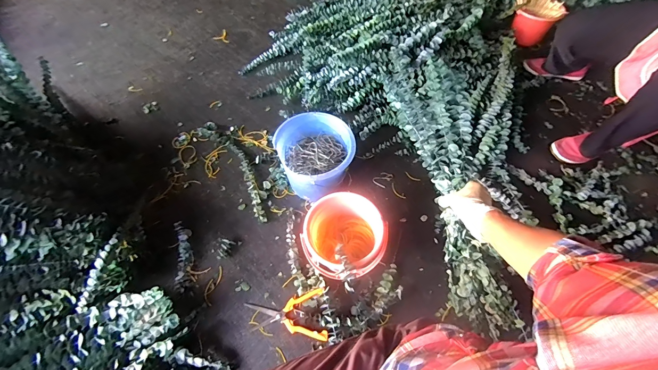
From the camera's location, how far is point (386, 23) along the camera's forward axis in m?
1.110

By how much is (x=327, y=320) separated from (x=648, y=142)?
121.7 cm

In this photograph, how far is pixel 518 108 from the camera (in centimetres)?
107.0

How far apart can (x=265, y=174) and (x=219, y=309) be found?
1.381ft

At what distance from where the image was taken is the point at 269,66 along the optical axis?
45.94 inches

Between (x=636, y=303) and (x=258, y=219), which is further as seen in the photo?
(x=258, y=219)

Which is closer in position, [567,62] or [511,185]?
[511,185]

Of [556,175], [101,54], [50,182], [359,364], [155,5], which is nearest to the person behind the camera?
[359,364]

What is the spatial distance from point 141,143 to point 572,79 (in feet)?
5.339

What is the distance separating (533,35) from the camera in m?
1.228

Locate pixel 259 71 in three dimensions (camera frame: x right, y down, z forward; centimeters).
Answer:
(-27.1, -44.3, 118.6)

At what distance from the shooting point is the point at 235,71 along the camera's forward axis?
121.7 cm

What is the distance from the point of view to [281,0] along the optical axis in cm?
143.5

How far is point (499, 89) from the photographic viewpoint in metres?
1.047

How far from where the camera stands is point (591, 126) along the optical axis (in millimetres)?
1033

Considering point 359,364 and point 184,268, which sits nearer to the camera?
point 359,364

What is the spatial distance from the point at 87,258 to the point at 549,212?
49.22 inches

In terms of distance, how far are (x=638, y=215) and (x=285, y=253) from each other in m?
1.038

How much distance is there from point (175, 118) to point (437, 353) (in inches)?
44.88

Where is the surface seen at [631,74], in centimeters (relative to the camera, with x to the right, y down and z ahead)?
(87.9, -32.1, 88.3)

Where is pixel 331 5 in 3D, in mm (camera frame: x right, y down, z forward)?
(9, -708, 1197)

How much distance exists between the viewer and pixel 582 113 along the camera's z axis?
109.2cm

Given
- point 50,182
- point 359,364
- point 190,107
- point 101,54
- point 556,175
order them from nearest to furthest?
1. point 359,364
2. point 50,182
3. point 556,175
4. point 190,107
5. point 101,54
